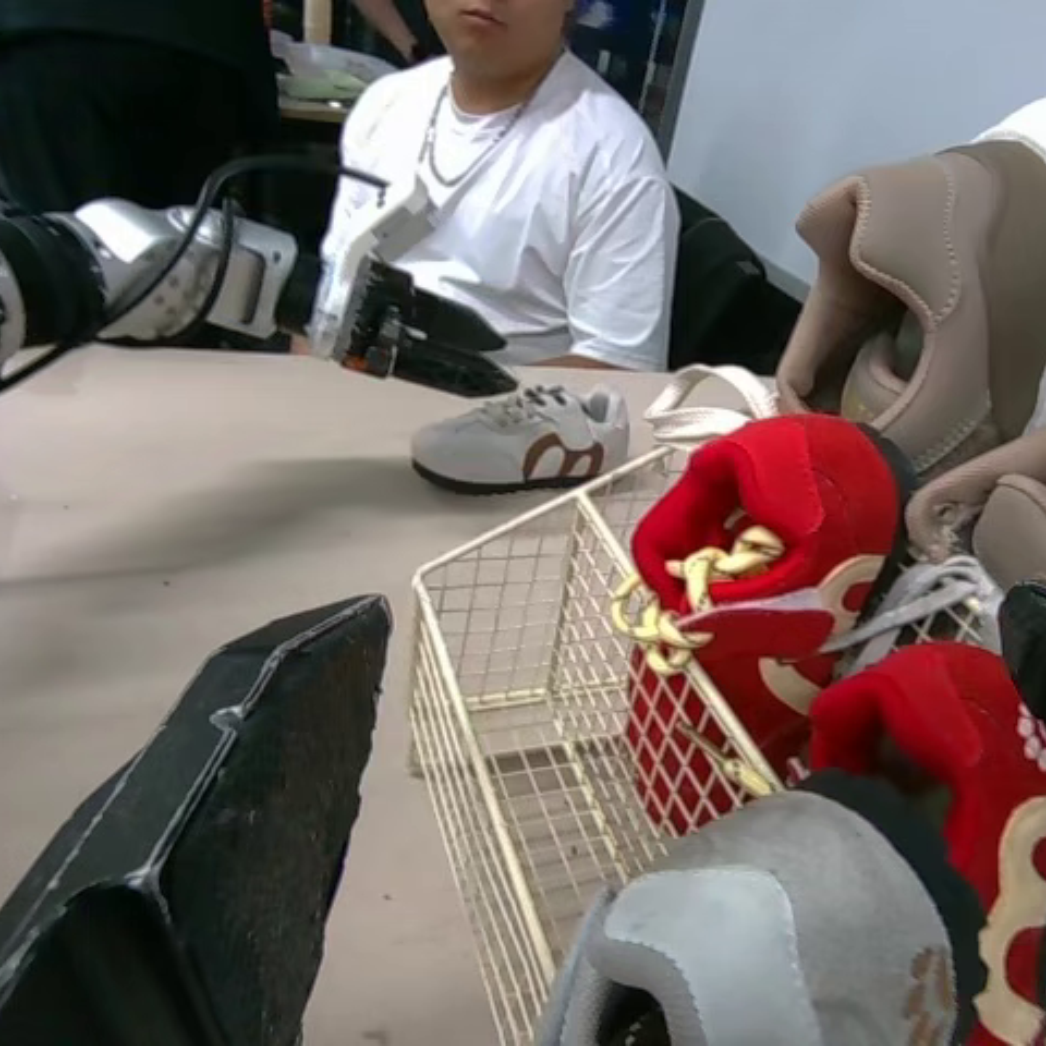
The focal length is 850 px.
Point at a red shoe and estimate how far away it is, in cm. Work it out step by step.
Position in the image: (942, 698)
Endpoints: (879, 664), (1042, 949)
Apparent span = √((1042 - 879)² + (949 - 664)²) = 328 px
Real span ≈ 7.3 cm
Distance from the camera = focal length · real span / apparent span = 850 · 7.3 / 328 = 18.9 cm
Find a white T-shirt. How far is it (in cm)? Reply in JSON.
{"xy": [554, 238], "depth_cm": 90.4}
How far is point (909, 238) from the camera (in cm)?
24.7
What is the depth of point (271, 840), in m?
0.070
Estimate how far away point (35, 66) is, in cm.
93.1
